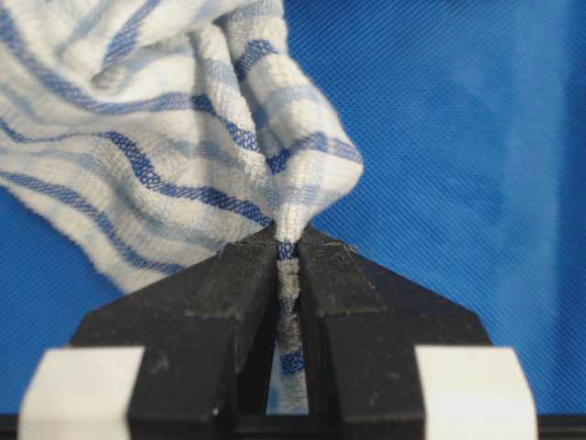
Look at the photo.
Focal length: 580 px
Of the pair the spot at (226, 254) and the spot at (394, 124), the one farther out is the spot at (394, 124).
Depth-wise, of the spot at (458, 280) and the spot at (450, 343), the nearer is the spot at (450, 343).
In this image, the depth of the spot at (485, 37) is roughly 174mm.
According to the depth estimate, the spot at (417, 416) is 70mm from the camera.
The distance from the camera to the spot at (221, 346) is 82mm.
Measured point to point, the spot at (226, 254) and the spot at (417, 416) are 63mm apart.
